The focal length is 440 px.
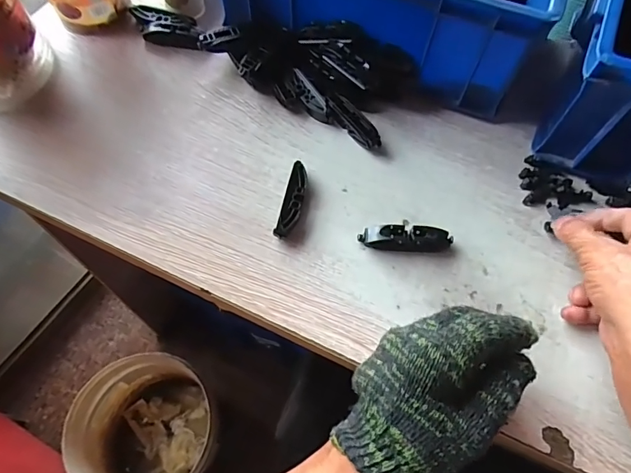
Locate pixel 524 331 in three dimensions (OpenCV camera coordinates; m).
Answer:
(0.135, 0.062, 0.282)

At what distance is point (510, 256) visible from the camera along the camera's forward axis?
396 mm

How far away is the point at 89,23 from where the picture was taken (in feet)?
1.621

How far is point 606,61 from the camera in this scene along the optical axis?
33.3 cm

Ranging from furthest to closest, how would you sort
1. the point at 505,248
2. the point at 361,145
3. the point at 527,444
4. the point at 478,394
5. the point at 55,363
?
the point at 55,363 > the point at 361,145 > the point at 505,248 > the point at 527,444 > the point at 478,394

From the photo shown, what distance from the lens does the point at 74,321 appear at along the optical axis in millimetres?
1081

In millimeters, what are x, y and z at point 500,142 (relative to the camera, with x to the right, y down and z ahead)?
(193, -98, 453)

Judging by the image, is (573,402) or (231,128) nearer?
(573,402)

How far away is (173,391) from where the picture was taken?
994mm

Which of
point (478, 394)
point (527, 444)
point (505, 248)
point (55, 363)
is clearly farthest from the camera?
point (55, 363)

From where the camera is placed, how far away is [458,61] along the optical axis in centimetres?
42.3

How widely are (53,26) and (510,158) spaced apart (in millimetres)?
537

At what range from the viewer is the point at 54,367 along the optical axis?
106.5 cm

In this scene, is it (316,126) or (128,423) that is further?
(128,423)

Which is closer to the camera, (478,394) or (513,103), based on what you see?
(478,394)

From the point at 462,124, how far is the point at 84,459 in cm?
88.6

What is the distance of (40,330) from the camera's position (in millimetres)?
1009

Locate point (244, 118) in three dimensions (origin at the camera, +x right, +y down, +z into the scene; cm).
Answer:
(-7.5, -12.4, 45.9)

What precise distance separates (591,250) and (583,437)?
0.464 feet

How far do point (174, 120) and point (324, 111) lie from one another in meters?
0.160

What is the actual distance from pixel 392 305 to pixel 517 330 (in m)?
0.113

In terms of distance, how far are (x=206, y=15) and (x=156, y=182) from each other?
0.767 feet

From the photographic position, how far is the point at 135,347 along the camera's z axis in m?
1.098
